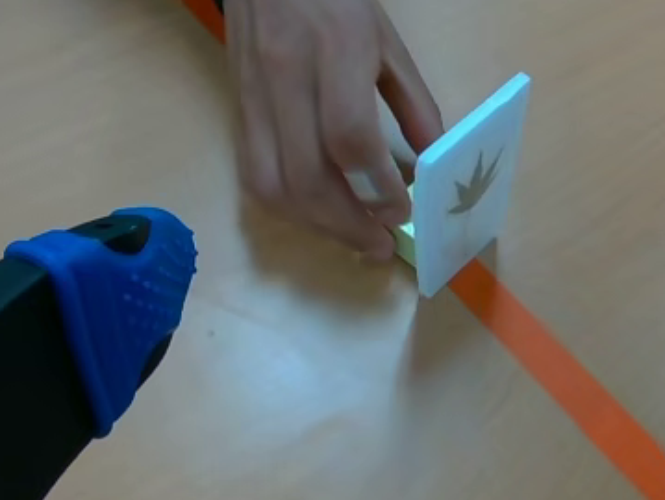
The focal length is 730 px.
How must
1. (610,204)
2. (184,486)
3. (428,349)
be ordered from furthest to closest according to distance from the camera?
1. (610,204)
2. (428,349)
3. (184,486)

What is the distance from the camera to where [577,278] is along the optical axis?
0.304 meters

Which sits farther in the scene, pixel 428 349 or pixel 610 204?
pixel 610 204

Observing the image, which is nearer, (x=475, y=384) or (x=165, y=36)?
(x=475, y=384)

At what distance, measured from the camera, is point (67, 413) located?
0.094 metres

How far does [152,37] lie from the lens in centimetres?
37.4

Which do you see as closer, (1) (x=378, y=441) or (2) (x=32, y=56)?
(1) (x=378, y=441)

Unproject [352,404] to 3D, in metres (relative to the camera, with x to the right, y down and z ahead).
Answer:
(0.008, 0.058, 0.277)

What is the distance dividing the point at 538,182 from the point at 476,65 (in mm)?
77

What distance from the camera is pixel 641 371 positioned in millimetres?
282

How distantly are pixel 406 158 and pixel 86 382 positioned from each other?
0.258 m

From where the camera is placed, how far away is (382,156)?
0.280m

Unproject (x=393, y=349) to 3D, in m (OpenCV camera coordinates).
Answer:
(0.025, 0.039, 0.288)

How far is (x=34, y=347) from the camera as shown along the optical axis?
0.283ft

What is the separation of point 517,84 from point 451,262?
0.264ft

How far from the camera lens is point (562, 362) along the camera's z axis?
28.5cm

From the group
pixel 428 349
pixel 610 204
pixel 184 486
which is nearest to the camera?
pixel 184 486

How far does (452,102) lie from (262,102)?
10.2 centimetres

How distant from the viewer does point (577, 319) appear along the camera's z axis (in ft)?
0.965

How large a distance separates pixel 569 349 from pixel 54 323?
23.8cm

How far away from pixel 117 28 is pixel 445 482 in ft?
0.890

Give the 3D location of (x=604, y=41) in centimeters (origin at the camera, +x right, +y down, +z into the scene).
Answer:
(14.9, -11.4, 37.8)

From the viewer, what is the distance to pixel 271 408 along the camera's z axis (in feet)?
0.906
